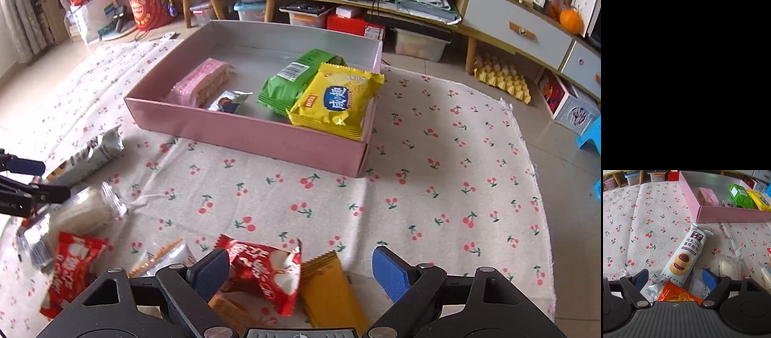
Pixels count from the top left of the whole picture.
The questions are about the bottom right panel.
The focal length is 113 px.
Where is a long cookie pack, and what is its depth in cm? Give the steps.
Pixel: (681, 256)
Edges: (671, 257), (690, 270)
Size in the image = √((690 - 671)² + (270 - 257)²) = 23 px
Actual size ≈ 3.3 cm
Distance from the camera = focal length · actual size / size in the image = 113 · 3.3 / 23 = 16.2 cm
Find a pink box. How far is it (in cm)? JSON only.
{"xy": [728, 214], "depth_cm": 21.3}
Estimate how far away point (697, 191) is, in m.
0.300
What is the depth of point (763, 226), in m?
0.244
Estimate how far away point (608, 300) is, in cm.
5.5
